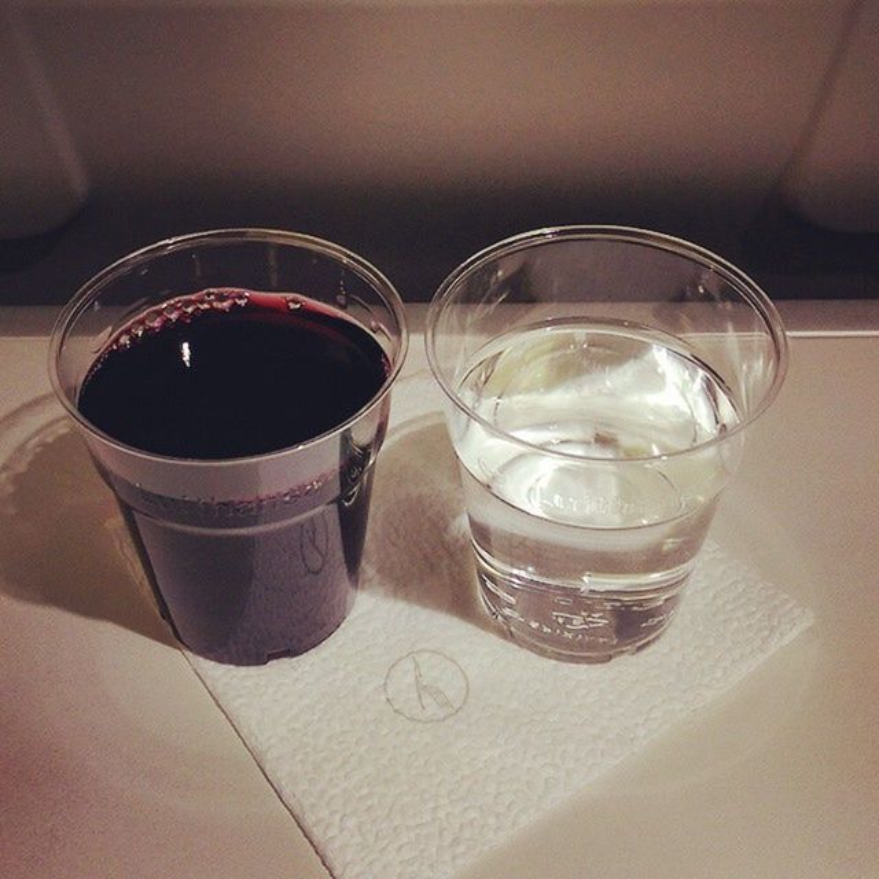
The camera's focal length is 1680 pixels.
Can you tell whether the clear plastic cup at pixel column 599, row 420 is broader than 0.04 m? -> Yes
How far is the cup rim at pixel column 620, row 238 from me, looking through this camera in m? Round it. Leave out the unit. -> 0.38
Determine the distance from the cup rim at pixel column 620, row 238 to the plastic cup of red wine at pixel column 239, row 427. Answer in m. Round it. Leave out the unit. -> 0.10
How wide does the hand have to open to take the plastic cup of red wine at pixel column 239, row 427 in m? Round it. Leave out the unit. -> 0.06
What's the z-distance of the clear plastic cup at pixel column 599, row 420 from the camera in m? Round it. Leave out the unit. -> 0.39
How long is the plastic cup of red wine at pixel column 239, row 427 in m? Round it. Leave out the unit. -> 0.09
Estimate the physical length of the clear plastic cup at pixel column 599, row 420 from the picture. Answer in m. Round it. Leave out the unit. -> 0.10
